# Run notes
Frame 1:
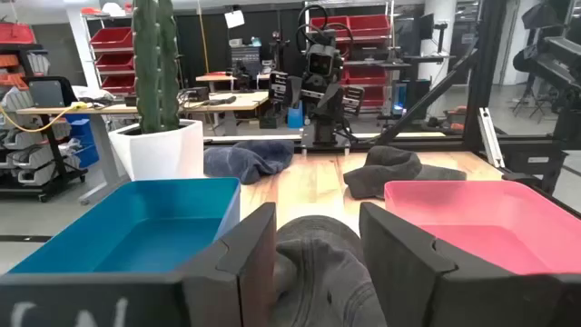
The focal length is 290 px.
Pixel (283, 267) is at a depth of 30 cm.
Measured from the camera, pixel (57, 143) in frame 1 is 253 cm away.
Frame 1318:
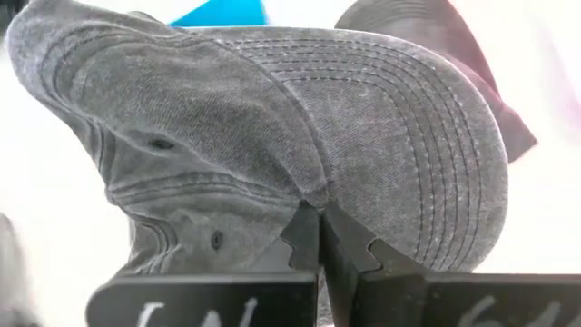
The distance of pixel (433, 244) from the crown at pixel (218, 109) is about 10 cm.
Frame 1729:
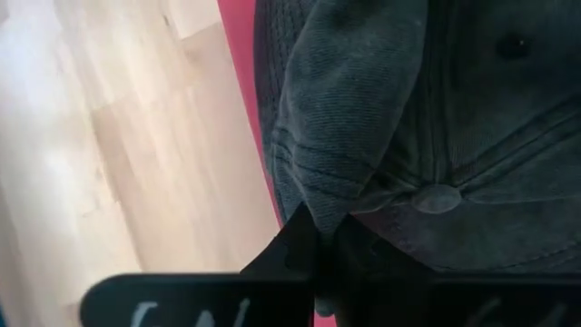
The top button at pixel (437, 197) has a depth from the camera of 14 cm.
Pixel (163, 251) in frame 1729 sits 22 cm from the camera.
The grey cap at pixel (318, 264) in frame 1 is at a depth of 30 cm.
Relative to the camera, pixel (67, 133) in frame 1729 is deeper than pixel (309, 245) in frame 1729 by 17 cm.
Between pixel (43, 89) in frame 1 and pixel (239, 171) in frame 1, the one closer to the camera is pixel (239, 171) in frame 1.
